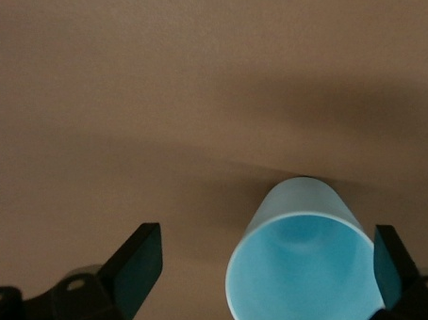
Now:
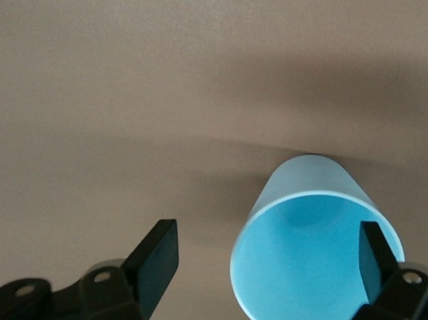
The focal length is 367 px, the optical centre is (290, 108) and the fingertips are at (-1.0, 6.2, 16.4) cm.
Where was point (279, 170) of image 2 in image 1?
[275, 190]
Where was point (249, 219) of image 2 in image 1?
[244, 237]
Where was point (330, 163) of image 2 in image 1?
[323, 186]
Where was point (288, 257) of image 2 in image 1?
[282, 275]
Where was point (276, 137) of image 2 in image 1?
[273, 156]
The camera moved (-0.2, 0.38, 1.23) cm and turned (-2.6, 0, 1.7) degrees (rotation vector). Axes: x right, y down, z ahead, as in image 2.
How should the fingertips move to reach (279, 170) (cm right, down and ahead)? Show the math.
Match in image 1: (275, 190)
Lens distortion: small
Without the rotation = (275, 190) rotated by (2.6, 0, -1.7) degrees = (277, 173)
Parallax in y = 173 - 170 = 3 px, too small to triangulate
Depth: about 21.6 cm
Right of the camera = (x - centre x) * depth / focal length = (279 - 290) * 21.6 / 367 = -0.6 cm
Down from the camera = (y - centre y) * depth / focal length = (170 - 108) * 21.6 / 367 = 3.6 cm
From the fingertips = (right, down, depth) - fingertips = (-0.6, 3.6, 21.6) - (-1.0, 6.2, 16.4) = (0.4, -2.6, 5.2) cm
Between the fingers? no
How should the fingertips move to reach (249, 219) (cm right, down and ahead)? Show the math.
Match in image 1: (244, 237)
Lens distortion: small
Without the rotation = (244, 237) rotated by (2.6, 0, -1.7) degrees = (248, 220)
Parallax in x = 248 - 249 = -1 px, too small to triangulate
Depth: about 14.9 cm
Right of the camera = (x - centre x) * depth / focal length = (249 - 290) * 14.9 / 367 = -1.7 cm
Down from the camera = (y - centre y) * depth / focal length = (219 - 108) * 14.9 / 367 = 4.5 cm
From the fingertips = (right, down, depth) - fingertips = (-1.7, 4.5, 14.9) - (-1.0, 6.2, 16.4) = (-0.7, -1.7, -1.5) cm
Between the fingers? no
